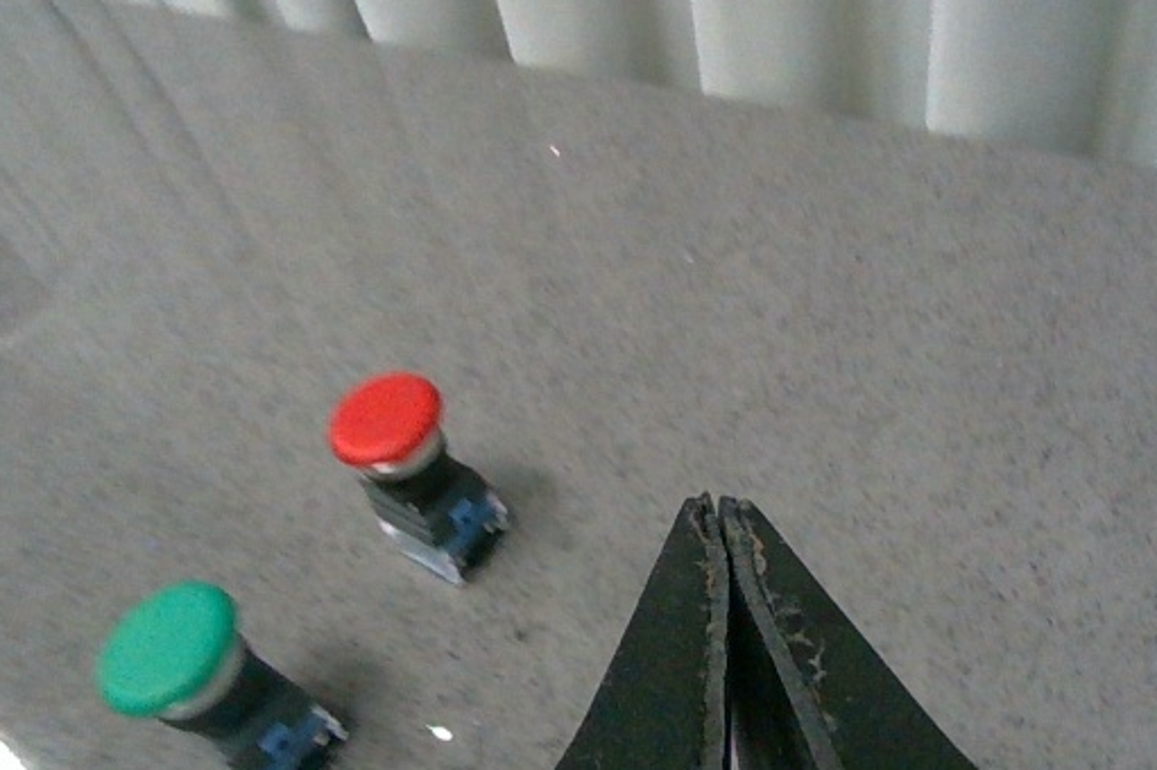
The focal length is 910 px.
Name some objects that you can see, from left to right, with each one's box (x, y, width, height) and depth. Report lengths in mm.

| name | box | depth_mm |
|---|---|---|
| green push button | [97, 580, 141, 136] | 241 |
| red push button | [328, 371, 114, 98] | 286 |

